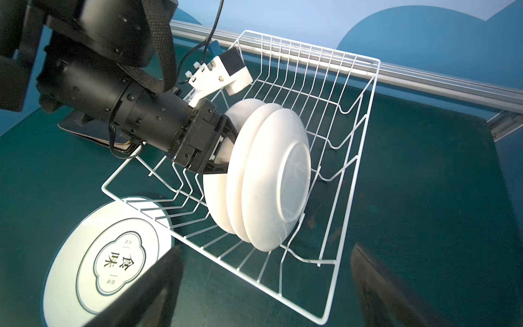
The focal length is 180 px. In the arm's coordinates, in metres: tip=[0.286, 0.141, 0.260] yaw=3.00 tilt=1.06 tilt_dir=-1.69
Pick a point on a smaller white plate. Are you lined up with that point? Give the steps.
Smaller white plate: pixel (238, 112)
Where the gripper would land if lowered straight down: (267, 271)
Gap right in the image ~ -0.032 m
Gap up in the image ~ 0.161 m
Image right, in the arm's axes = (cos(yaw), sin(yaw)) = (cos(3.00), sin(3.00)) = (-0.990, 0.141)
Image up, in the arm's axes = (-sin(yaw), cos(yaw)) = (-0.141, -0.990)
Move = gap right * image right + gap up * image up = -0.032 * (-0.990, 0.141) + 0.161 * (-0.141, -0.990) = (0.009, -0.164) m
Goal = tip + move = (0.286, 0.141) + (0.009, -0.164) = (0.295, -0.023) m
Length of the move = sqrt(0.009**2 + (-0.164)**2) = 0.164 m
Lined up (within 0.02 m)? 0.164 >= 0.02, so no
